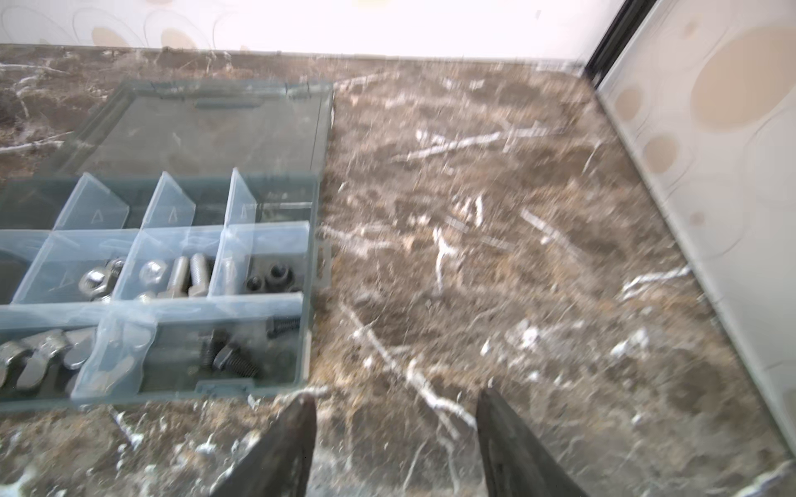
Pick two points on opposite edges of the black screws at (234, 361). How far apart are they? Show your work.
Real size ≈ 3.7 cm
Opposite edges: (216, 355), (259, 369)
Size in pixels = √((259 − 216)² + (369 − 355)²) = 45 px
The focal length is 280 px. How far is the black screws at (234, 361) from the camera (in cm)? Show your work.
Depth = focal length × real size ÷ size in pixels = 280 × 3.7 ÷ 45 = 23.0 cm
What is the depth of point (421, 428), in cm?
23.9
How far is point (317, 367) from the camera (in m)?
0.257
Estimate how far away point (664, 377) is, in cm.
26.6
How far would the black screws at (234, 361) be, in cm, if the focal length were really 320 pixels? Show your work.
Depth = focal length × real size ÷ size in pixels = 320 × 3.7 ÷ 45 = 26.3 cm
